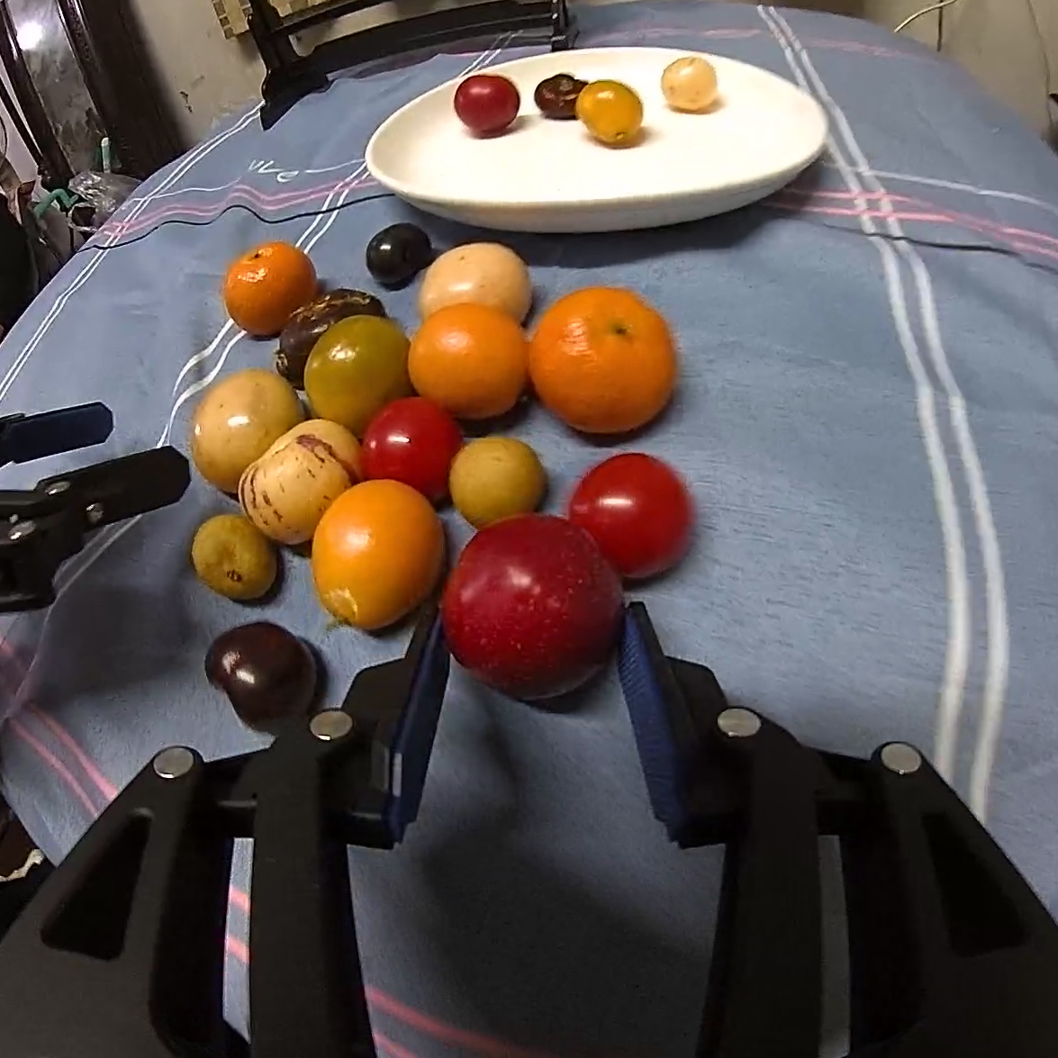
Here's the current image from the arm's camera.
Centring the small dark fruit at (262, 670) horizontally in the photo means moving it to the right.
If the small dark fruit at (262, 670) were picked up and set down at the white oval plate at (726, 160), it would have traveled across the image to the right.
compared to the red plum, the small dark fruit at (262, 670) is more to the left in this shot.
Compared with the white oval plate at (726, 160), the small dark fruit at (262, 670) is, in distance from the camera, closer.
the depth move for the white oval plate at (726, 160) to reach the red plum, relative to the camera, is closer
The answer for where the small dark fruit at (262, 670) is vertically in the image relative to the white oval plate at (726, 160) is down.
